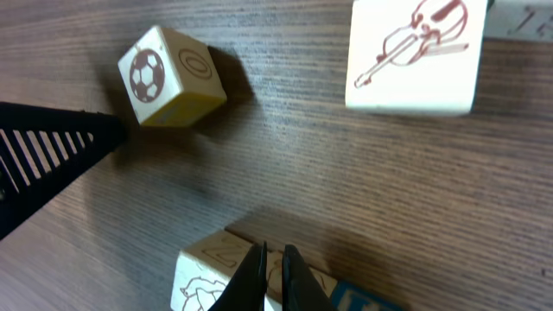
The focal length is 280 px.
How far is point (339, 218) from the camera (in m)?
0.113
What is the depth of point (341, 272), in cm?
11.4
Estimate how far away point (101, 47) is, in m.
0.174
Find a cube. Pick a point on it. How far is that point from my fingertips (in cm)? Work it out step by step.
Where the fingertips would meet: pixel (273, 257), depth ≈ 9.5 cm
Cube: pixel (175, 91), depth ≈ 10.7 cm
Forward = object depth - fingertip depth = 10.7 - 9.5 = 1.2 cm
Right of the fingertips ≈ -3.7 cm
Down from the fingertips ≈ -5.9 cm
Distance = √(forward² + right² + down²) = √(1.2² + (-3.7)² + (-5.9)²) = 7.1 cm
